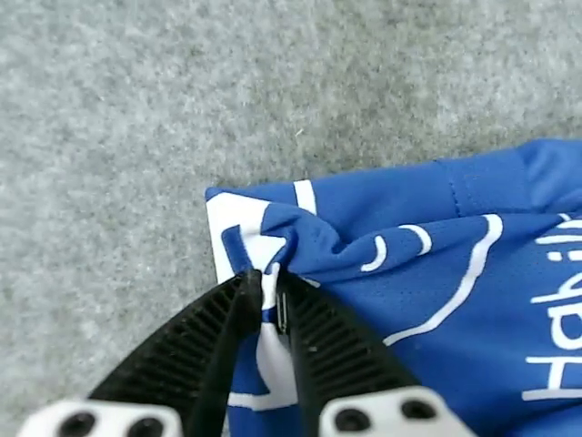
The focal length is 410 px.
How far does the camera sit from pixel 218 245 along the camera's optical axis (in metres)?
0.127

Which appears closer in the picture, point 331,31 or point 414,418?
point 414,418

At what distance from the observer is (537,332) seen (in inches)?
5.06

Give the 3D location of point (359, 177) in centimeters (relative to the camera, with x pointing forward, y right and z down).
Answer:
(12.8, 2.5, -1.1)

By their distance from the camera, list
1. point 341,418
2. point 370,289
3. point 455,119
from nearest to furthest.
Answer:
point 341,418, point 370,289, point 455,119

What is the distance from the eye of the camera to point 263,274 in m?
0.122

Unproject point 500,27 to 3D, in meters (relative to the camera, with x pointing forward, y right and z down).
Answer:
(0.151, 0.081, -0.068)

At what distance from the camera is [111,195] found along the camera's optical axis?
0.132 meters

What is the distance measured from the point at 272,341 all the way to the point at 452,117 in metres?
0.099

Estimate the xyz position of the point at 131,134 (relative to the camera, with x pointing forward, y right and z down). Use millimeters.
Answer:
(133, -48, -26)

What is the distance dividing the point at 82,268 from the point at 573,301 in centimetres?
15.4

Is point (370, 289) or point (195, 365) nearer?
point (195, 365)

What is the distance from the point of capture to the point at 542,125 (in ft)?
0.498

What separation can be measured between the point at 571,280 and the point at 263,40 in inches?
4.92

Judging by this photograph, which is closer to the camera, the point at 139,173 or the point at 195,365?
the point at 195,365

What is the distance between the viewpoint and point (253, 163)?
138mm

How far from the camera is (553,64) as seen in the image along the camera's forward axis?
0.502ft

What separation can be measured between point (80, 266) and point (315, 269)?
0.074 metres

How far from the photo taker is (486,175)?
0.130 metres

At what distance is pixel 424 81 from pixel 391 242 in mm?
63

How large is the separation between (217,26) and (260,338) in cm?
10.1

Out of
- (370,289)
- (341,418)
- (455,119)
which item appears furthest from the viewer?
(455,119)

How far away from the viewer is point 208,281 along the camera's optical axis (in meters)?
0.135
